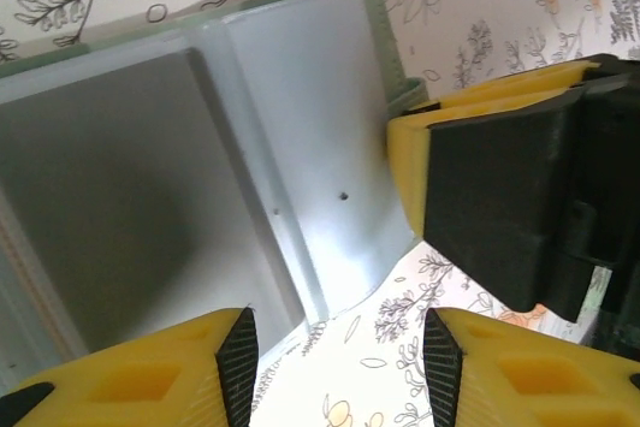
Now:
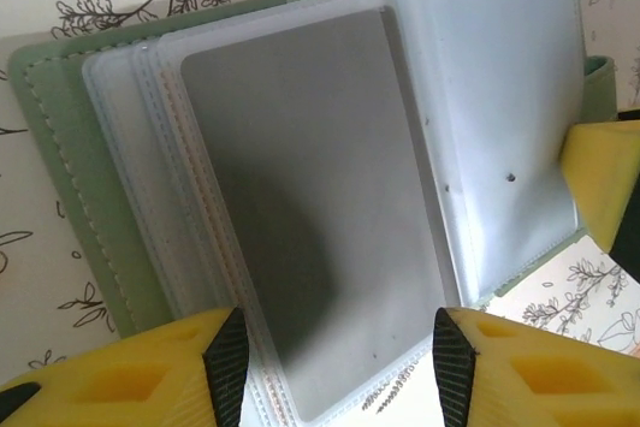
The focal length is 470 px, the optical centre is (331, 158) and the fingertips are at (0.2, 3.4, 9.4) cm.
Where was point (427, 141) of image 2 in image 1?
[251, 171]
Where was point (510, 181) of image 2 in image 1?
[343, 199]
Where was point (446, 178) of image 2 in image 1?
[274, 202]
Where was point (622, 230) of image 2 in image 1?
[427, 217]
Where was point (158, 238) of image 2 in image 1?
out of view
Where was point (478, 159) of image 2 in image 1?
[306, 183]
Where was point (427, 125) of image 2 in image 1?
[248, 156]
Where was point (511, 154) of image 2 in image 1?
[340, 174]
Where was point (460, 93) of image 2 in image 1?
[278, 123]
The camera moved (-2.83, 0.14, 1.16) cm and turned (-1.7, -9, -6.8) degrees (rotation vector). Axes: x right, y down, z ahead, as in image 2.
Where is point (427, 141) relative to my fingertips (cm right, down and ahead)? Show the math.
In image 1: (251, 171)
Lens distortion: small
Corrected for the turn = (251, 171) rotated by (1.7, 9, 6.8) degrees = (325, 152)
Shift in x = 325 − 427 = -102 px
Pixels from centre = 325 − 331 = -6 px
Depth = (focal length × move right − pixels from centre × move ahead) / shift = (470 × (-2.83) − (-6) × 1.16) / (-102) = (-1330.1 − (-6.96)) / (-102) = -1323.14 / (-102) = 13.0 cm
Right of the camera = (x − centre x) × depth / focal length = (427 − 331) × 13.0 / 470 = 2.7 cm
Down from the camera = (y − centre y) × depth / focal length = (141 − 158) × 13.0 / 470 = -0.5 cm
Offset = (right, down, depth) − fingertips = (2.7, -0.5, 13.0) − (0.2, 3.4, 9.4) = (2.5, -3.9, 3.6) cm
Between the fingers? no
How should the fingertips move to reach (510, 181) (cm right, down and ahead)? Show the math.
In image 1: (343, 199)
Lens distortion: small
Corrected for the turn = (343, 199) rotated by (1.7, 9, 6.8) degrees = (413, 191)
Shift in x = 413 − 510 = -97 px
Pixels from centre = 413 − 331 = 82 px
Depth = (focal length × move right − pixels from centre × move ahead) / shift = (470 × (-2.83) − 82 × 1.16) / (-97) = (-1330.1 − 95.12) / (-97) = -1425.22 / (-97) = 14.7 cm
Right of the camera = (x − centre x) × depth / focal length = (510 − 331) × 14.7 / 470 = 5.6 cm
Down from the camera = (y − centre y) × depth / focal length = (181 − 158) × 14.7 / 470 = 0.7 cm
Offset = (right, down, depth) − fingertips = (5.6, 0.7, 14.7) − (0.2, 3.4, 9.4) = (5.4, -2.7, 5.3) cm
Between the fingers? no
